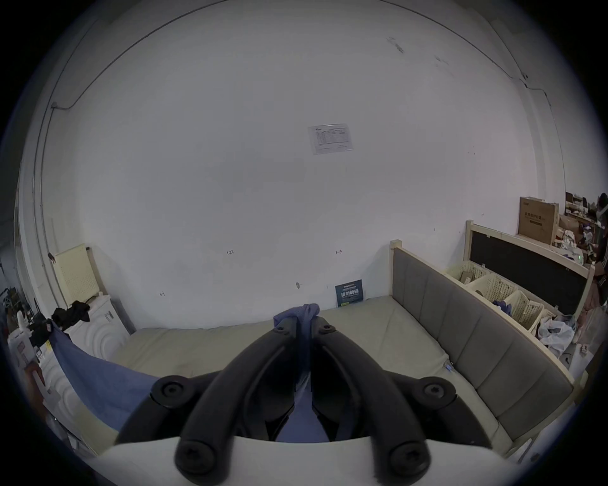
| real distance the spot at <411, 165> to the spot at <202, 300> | 158.8 centimeters |
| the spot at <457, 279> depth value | 120.3 centimeters |
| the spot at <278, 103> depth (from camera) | 77.5 centimeters |
